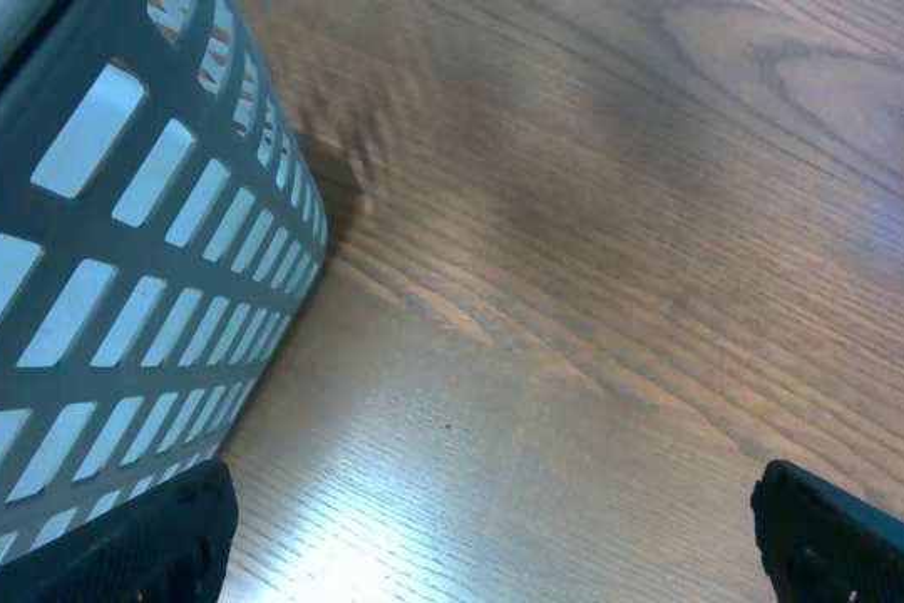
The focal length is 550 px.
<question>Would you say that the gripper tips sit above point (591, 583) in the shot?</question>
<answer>Yes.</answer>
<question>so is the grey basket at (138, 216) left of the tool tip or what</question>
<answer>yes</answer>
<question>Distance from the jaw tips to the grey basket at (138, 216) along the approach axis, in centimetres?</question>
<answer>Roughly 4.9 centimetres.</answer>
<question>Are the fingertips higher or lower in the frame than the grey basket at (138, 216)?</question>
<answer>Lower.</answer>
